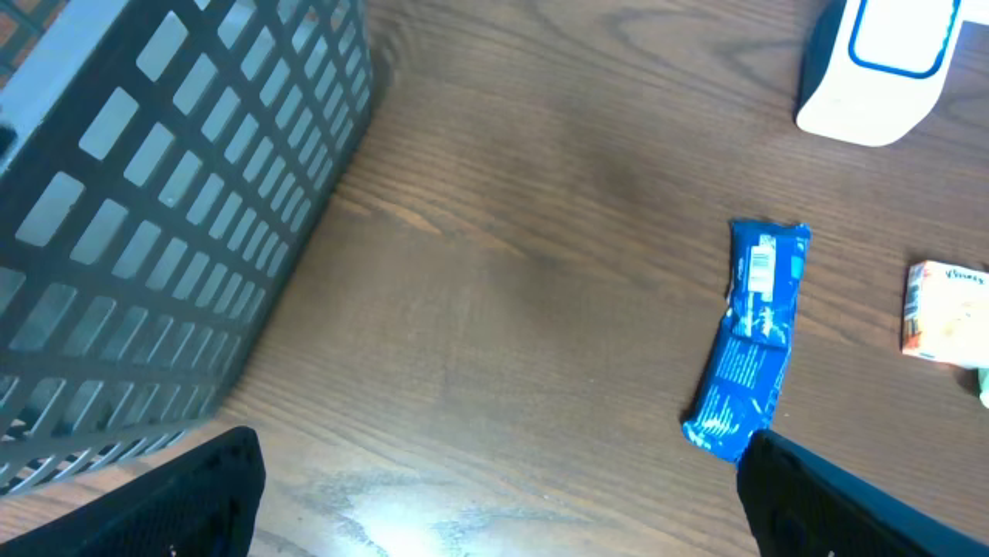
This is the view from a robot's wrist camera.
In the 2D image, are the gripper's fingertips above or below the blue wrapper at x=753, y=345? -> The gripper's fingertips appear below the blue wrapper at x=753, y=345 in the 2D image.
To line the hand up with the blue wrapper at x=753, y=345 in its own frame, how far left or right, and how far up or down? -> The sideways and vertical offset from the gripper's axis to the blue wrapper at x=753, y=345 is 19.2 cm right and 13.8 cm down.
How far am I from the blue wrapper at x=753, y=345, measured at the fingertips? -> From the fingertips, the distance to the blue wrapper at x=753, y=345 comes to 34.0 cm.
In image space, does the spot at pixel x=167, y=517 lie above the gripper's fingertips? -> No.
